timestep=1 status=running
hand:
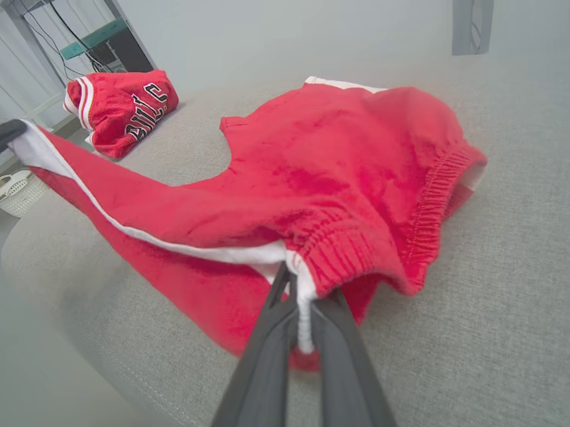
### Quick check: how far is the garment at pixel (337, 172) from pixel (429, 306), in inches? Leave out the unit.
4

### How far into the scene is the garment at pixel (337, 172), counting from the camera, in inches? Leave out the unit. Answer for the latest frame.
8

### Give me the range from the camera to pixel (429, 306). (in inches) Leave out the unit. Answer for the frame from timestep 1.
6

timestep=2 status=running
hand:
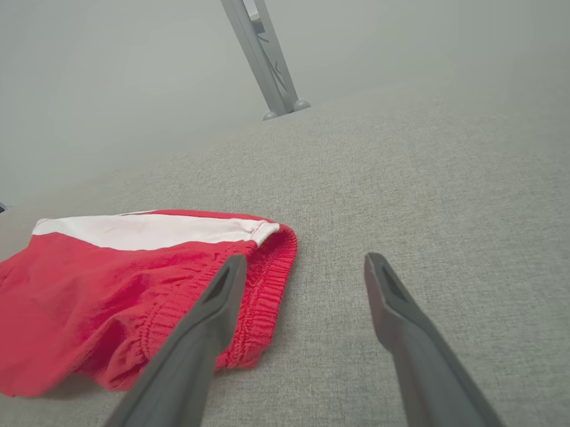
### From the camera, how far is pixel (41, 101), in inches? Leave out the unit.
28

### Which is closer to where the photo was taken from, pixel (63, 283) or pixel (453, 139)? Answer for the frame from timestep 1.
pixel (453, 139)

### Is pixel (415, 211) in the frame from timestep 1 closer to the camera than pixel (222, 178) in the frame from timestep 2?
Yes

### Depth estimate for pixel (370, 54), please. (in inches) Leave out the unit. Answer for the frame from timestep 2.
23

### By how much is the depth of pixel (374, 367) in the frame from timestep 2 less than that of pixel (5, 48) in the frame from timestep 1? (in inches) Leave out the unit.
58

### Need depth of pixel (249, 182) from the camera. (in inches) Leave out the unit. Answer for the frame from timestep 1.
10

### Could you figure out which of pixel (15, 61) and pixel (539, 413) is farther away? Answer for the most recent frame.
pixel (15, 61)

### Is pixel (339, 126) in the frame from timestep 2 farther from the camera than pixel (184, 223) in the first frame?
Yes

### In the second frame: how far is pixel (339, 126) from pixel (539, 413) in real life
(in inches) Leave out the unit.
10

